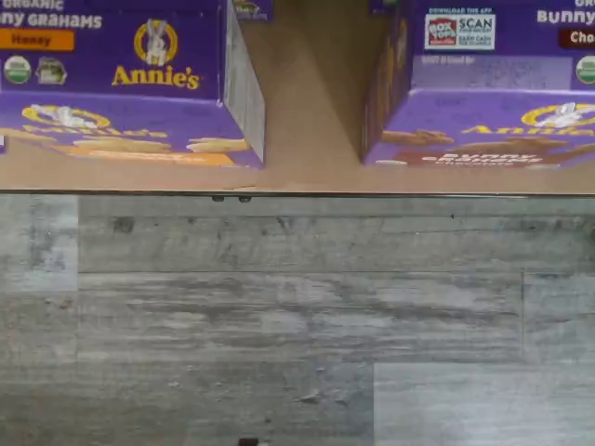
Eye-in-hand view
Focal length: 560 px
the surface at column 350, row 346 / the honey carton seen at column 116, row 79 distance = 0.324 meters
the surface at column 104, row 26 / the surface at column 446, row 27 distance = 0.123 meters
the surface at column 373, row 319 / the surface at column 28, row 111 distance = 0.319 meters
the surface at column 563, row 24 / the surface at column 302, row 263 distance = 0.304 meters
